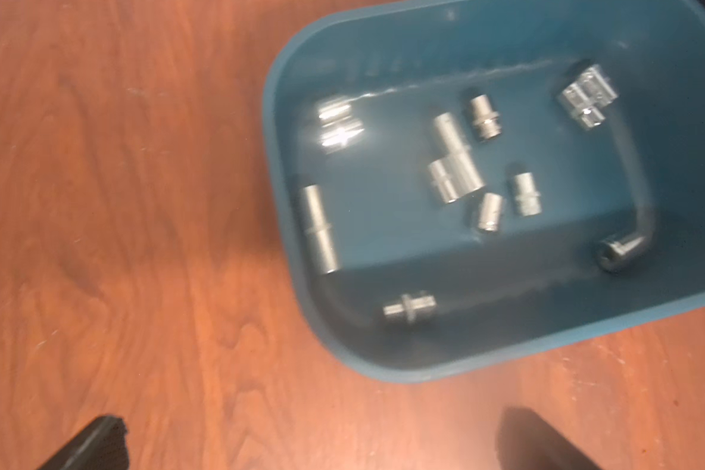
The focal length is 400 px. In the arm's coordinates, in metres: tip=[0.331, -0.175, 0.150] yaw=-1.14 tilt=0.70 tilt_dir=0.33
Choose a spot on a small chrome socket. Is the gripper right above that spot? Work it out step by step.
Small chrome socket: at (411, 310)
Spot straight below the gripper: (300, 345)
Offset right in the picture ≈ 0.061 m
Offset up in the picture ≈ 0.018 m
Picture right, in the arm's axes = (cos(yaw), sin(yaw)) = (cos(-1.14), sin(-1.14)) = (0.418, -0.909)
Picture up, in the arm's axes = (-sin(yaw), cos(yaw)) = (0.909, 0.418)
Move = offset right × picture right + offset up × picture up = 0.061 × (0.418, -0.909) + 0.018 × (0.909, 0.418) = (0.042, -0.048) m
Goal = tip + move = (0.331, -0.175) + (0.042, -0.048) = (0.373, -0.223) m
Distance to move = √(0.042² + (-0.048)²) = 0.064 m
Lined up (within 0.02 m)? 0.064 ≥ 0.02, so no
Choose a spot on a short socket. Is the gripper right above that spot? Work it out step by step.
Short socket: at (486, 119)
Spot straight below the gripper: (300, 345)
Offset right in the picture ≈ 0.118 m
Offset up in the picture ≈ 0.126 m
Picture right, in the arm's axes = (cos(yaw), sin(yaw)) = (cos(-1.14), sin(-1.14)) = (0.418, -0.909)
Picture up, in the arm's axes = (-sin(yaw), cos(yaw)) = (0.909, 0.418)
Move = offset right × picture right + offset up × picture up = 0.118 × (0.418, -0.909) + 0.126 × (0.909, 0.418) = (0.164, -0.055) m
Goal = tip + move = (0.331, -0.175) + (0.164, -0.055) = (0.495, -0.230) m
Distance to move = √(0.164² + (-0.055)²) = 0.173 m
Lined up (within 0.02 m)? 0.173 ≥ 0.02, so no
